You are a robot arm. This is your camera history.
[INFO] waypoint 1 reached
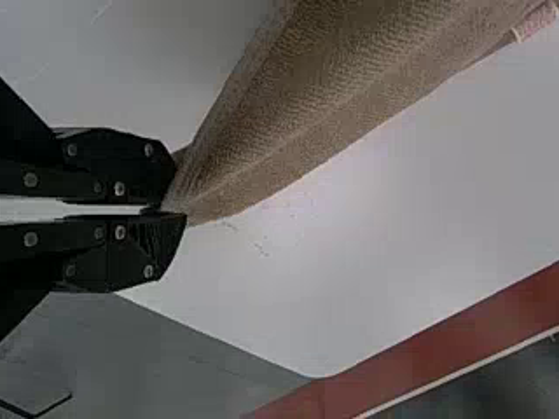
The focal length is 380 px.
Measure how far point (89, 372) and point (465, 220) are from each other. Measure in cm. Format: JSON {"answer_cm": 218.3}
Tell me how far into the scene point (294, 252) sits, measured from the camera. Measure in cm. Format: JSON {"answer_cm": 36.4}
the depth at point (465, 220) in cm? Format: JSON {"answer_cm": 35.9}
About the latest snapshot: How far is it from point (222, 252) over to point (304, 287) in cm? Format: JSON {"answer_cm": 10.2}
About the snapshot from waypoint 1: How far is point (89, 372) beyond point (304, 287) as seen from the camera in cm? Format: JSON {"answer_cm": 162.1}
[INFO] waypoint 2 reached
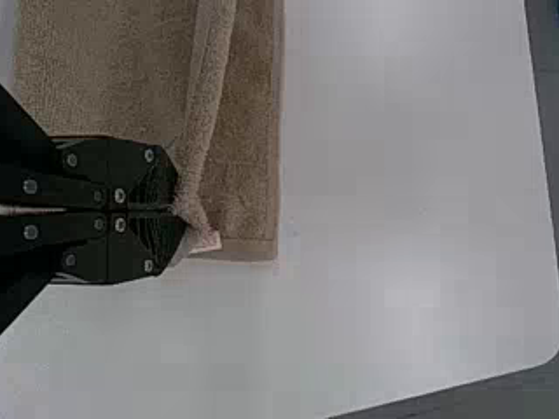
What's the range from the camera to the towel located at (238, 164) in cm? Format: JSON {"answer_cm": 25.9}
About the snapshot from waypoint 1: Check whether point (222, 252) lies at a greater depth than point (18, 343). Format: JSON {"answer": false}
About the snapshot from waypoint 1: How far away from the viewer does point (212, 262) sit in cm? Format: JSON {"answer_cm": 36.3}
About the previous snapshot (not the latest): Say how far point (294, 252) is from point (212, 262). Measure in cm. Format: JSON {"answer_cm": 7.8}
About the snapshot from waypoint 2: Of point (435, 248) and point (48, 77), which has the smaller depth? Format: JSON {"answer": "point (48, 77)"}
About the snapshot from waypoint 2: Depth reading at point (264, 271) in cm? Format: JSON {"answer_cm": 27.4}
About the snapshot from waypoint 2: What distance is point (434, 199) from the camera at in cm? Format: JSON {"answer_cm": 32.1}
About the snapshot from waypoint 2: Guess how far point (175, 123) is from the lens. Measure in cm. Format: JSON {"answer_cm": 25.2}
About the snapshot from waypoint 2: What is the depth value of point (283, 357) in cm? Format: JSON {"answer_cm": 27.1}
